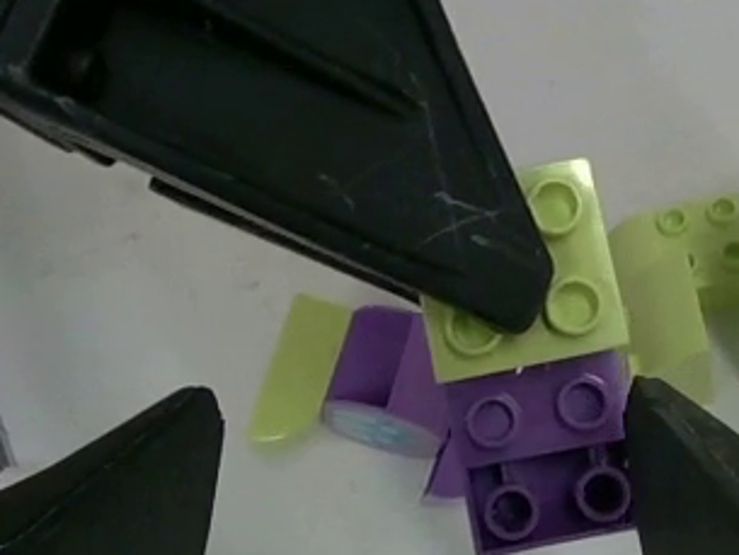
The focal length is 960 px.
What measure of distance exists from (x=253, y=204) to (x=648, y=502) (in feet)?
0.228

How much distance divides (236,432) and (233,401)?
0.012m

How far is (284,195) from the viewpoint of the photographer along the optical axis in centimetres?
14.0

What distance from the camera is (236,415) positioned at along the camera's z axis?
357mm

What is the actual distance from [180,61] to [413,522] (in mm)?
211

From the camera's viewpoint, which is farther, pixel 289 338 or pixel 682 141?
pixel 682 141

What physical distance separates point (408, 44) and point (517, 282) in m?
0.039

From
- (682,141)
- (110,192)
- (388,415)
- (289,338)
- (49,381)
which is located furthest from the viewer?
(110,192)

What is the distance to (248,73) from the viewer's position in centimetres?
14.2

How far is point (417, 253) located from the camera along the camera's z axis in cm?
14.1

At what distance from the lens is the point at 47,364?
0.400m

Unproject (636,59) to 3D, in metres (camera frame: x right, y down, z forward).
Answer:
(0.102, -0.084, 0.360)

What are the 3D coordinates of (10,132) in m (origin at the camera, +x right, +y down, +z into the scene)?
(-0.169, -0.069, 0.468)

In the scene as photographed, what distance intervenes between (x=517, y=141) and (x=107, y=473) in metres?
0.279

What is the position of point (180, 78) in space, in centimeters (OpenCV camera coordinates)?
(-2.7, -2.9, 14.1)

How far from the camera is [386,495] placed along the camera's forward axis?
32.2 centimetres

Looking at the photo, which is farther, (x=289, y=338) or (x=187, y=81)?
(x=289, y=338)

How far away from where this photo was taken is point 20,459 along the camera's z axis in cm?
38.4

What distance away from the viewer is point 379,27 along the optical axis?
0.466ft

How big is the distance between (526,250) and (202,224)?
0.904ft

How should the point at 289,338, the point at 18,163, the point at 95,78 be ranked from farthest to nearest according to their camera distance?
the point at 18,163 > the point at 289,338 > the point at 95,78

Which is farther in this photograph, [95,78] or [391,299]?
[391,299]

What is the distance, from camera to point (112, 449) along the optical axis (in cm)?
11.7
